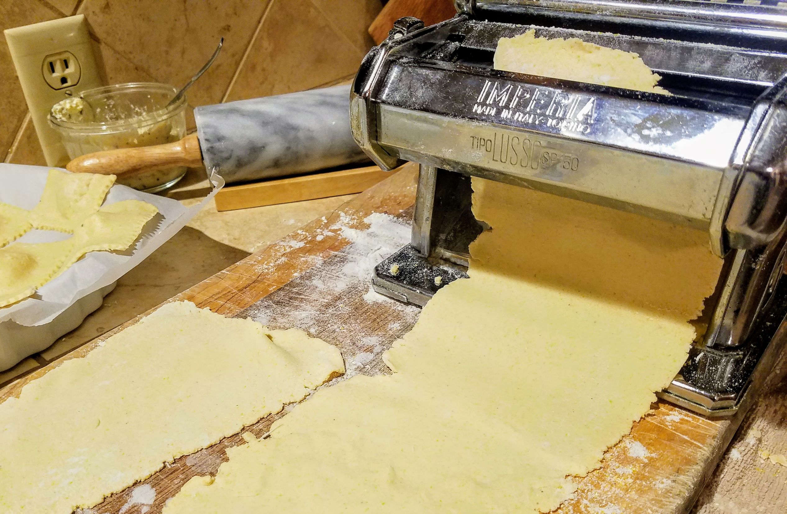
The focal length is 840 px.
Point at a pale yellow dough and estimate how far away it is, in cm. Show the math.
Location: (574, 61)
Edges: (497, 49), (659, 77)
Span in pixels = √((659 − 497)² + (77 − 49)²) = 164 px
True span ≈ 10.2 cm
Distance = focal length × true span ÷ span in pixels = 840 × 10.2 ÷ 164 = 52.2 cm
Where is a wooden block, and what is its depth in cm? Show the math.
Location: (299, 188)
Edges: (216, 201), (392, 172)
Span in pixels = √((392 − 216)² + (201 − 172)²) = 178 px
True span ≈ 16.2 cm
Distance = focal length × true span ÷ span in pixels = 840 × 16.2 ÷ 178 = 76.4 cm
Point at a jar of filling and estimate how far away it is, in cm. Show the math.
Location: (123, 126)
Edges: (52, 110), (181, 138)
Span in pixels = √((181 − 52)² + (138 − 110)²) = 132 px
True span ≈ 11.9 cm
Distance = focal length × true span ÷ span in pixels = 840 × 11.9 ÷ 132 = 75.7 cm
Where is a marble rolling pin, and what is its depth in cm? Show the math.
Location: (250, 139)
Edges: (66, 168), (347, 125)
Span in pixels = √((347 − 66)² + (168 − 125)²) = 284 px
True span ≈ 24.9 cm
Distance = focal length × true span ÷ span in pixels = 840 × 24.9 ÷ 284 = 73.6 cm
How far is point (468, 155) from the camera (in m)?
0.52
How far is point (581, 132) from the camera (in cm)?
48.2
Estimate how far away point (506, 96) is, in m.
0.50
